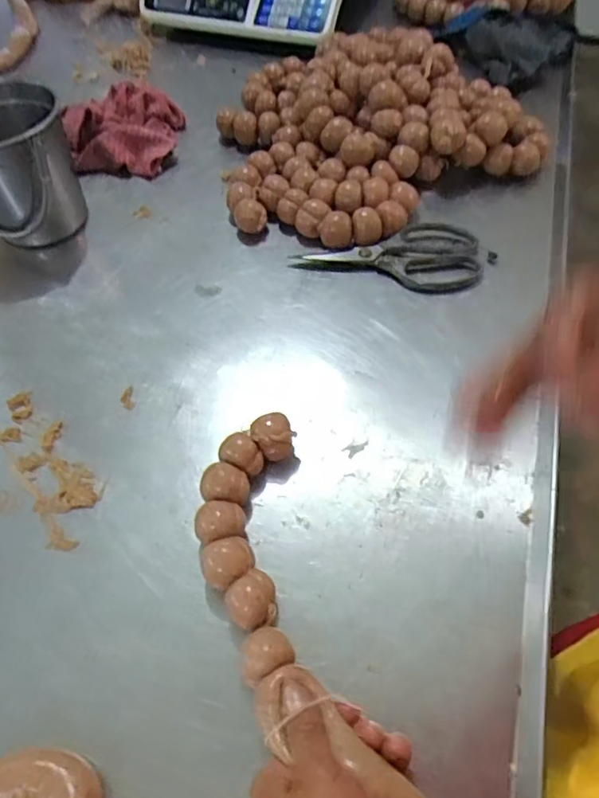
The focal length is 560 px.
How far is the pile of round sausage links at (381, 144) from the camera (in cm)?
69.9
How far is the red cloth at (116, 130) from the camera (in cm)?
74.5
